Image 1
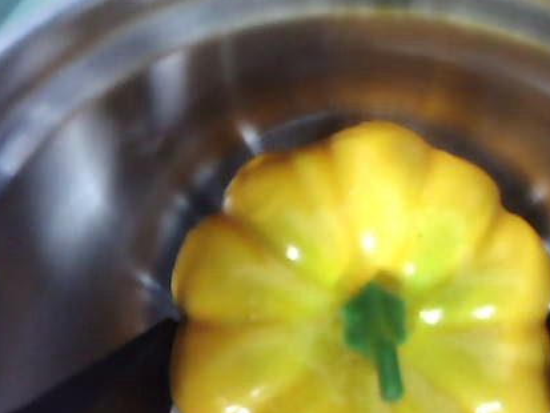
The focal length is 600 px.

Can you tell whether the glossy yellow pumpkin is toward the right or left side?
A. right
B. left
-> A
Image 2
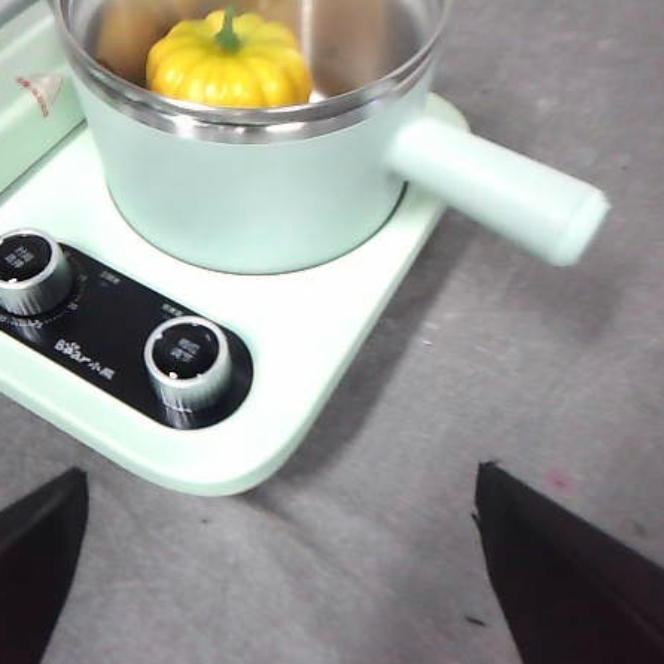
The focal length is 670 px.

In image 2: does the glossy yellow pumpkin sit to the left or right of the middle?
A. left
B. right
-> A
